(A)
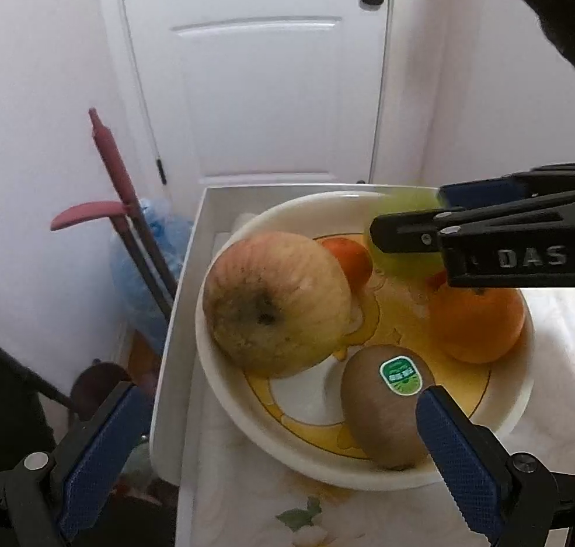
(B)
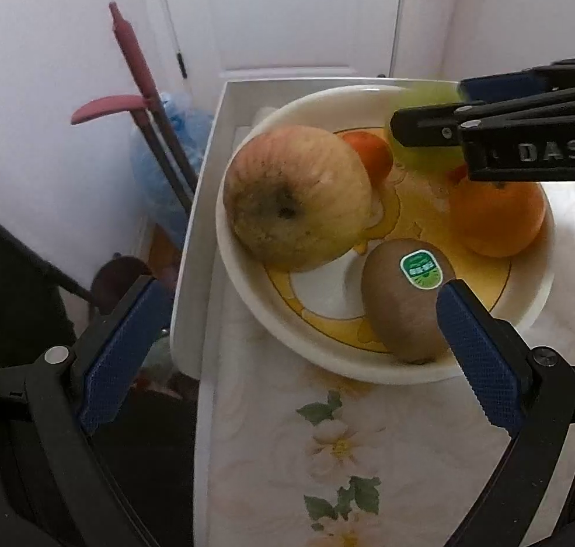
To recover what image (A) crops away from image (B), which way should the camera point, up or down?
down

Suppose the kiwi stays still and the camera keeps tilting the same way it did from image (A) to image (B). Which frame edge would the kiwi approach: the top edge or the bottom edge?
the top edge

